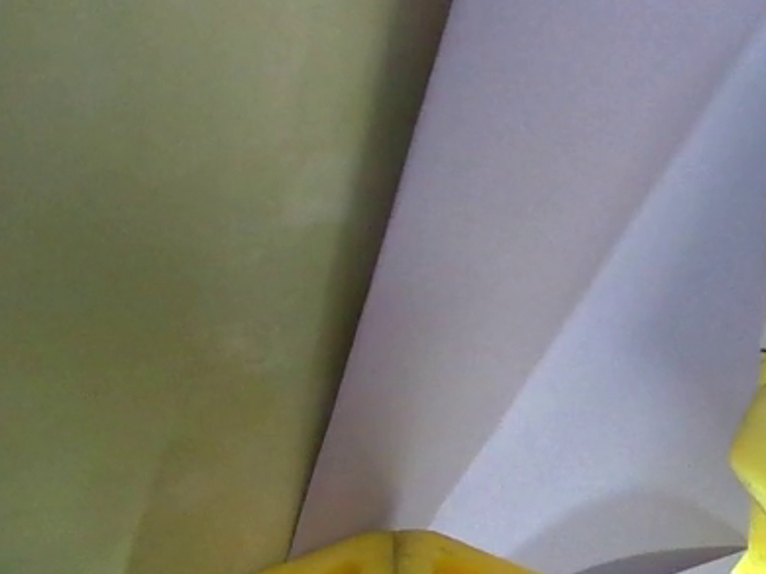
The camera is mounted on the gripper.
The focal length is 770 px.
(1) In the wrist-mounted camera's picture, how far above or below the tool's aim does the sheet at (603, 262) appear?
Solution: 0.022 m up
(2) How far forward until the jaws are level with the sheet at (603, 262)?
Solution: approximately 0.028 m
(3) Tell me whether the sheet at (603, 262) is left or right of the end effector.
Solution: right
